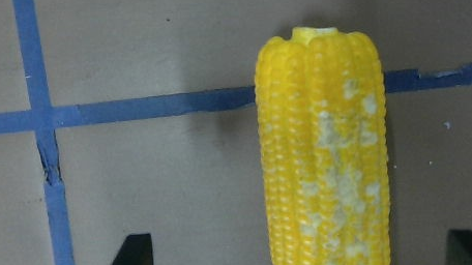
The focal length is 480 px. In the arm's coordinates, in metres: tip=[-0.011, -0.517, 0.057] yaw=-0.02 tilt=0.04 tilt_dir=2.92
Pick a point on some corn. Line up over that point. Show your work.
Corn: pixel (319, 79)
Spot straight below the gripper: (293, 217)
Error right in the picture ≈ 0.009 m
Error up in the picture ≈ 0.053 m
Picture right, in the arm's axes = (cos(yaw), sin(yaw)) = (cos(-0.02), sin(-0.02)) = (1.000, -0.020)
Picture up, in the arm's axes = (-sin(yaw), cos(yaw)) = (0.020, 1.000)
Move = error right * picture right + error up * picture up = 0.009 * (1.000, -0.020) + 0.053 * (0.020, 1.000) = (0.010, 0.053) m
Target = tip + move = (-0.011, -0.517) + (0.010, 0.053) = (-0.001, -0.464) m
Distance to move = sqrt(0.010^2 + 0.053^2) = 0.054 m
Lined up already (within 0.02 m)? 0.054 >= 0.02, so no
